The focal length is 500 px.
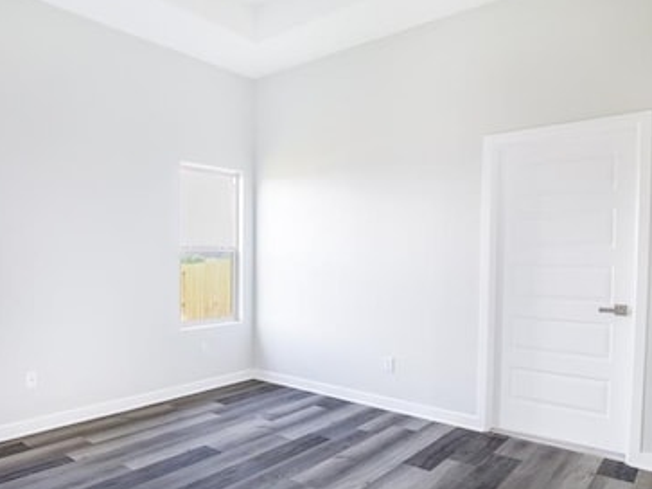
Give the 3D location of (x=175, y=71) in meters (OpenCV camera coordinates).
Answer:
(-1.42, -1.60, 4.60)

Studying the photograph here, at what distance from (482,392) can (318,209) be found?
7.12 ft

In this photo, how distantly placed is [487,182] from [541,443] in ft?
6.37

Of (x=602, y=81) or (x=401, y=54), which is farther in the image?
(x=401, y=54)

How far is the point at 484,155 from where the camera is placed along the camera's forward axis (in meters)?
4.09

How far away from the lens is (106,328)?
3.98 meters

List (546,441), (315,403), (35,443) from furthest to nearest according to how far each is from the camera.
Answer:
(315,403), (546,441), (35,443)

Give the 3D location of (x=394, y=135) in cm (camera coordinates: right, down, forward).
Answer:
(54, -92, 454)

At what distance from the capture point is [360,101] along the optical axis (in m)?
4.74

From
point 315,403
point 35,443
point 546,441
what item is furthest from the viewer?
point 315,403

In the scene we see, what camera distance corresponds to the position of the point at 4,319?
10.8 ft

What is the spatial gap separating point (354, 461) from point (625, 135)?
276 cm

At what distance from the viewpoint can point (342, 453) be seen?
343 cm

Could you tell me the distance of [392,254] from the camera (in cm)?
451

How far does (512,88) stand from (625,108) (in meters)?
0.73

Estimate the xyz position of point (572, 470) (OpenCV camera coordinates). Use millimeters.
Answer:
(1515, 1434, 3375)

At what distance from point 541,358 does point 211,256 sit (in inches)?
121

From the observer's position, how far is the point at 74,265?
12.3 ft

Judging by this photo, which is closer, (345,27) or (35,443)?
(35,443)

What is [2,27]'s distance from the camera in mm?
3366

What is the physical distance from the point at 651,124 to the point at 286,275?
3117 mm

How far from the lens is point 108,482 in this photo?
9.07ft
